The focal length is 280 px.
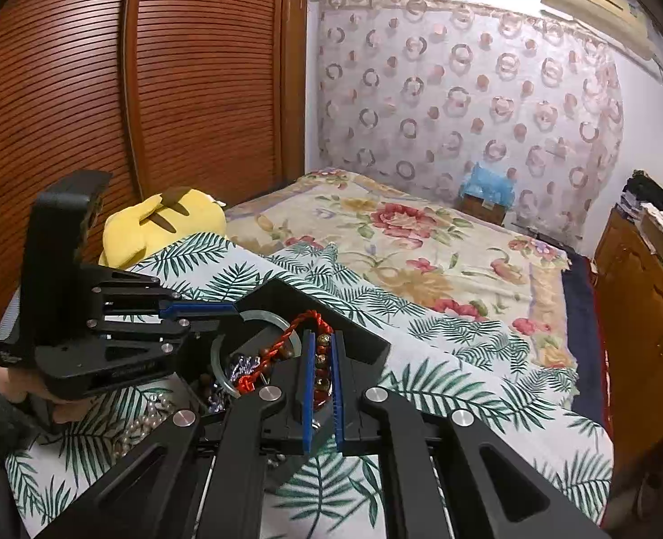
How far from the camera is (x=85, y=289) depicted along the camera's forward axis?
0.13 m

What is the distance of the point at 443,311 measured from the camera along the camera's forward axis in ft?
2.23

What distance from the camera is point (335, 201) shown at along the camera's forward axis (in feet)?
3.85

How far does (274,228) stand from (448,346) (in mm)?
670

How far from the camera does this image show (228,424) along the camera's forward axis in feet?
0.20

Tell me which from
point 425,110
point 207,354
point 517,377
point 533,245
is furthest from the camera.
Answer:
point 425,110

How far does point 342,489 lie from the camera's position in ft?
0.50

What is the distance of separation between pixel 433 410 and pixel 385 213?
3.316ft

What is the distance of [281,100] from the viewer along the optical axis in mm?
1104

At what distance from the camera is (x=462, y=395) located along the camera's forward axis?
0.700 feet

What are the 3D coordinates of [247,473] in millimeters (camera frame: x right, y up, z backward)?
(-19, -46, -48)

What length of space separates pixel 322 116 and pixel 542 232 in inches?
74.71

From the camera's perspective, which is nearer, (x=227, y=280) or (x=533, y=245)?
(x=227, y=280)

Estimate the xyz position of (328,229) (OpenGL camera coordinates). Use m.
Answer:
(-0.011, 0.146, -1.000)

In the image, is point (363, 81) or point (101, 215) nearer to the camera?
point (101, 215)

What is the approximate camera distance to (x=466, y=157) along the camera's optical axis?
5.349ft

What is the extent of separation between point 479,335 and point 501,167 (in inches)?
59.80

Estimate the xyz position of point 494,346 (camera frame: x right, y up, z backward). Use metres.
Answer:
(0.349, -0.162, -0.502)

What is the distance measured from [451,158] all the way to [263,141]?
127.9 cm

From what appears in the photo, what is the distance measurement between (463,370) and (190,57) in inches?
43.55

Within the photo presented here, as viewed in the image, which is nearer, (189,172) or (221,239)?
(221,239)

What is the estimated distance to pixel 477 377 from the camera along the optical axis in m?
0.23

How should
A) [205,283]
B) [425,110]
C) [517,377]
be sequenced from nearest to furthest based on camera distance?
[205,283] < [517,377] < [425,110]
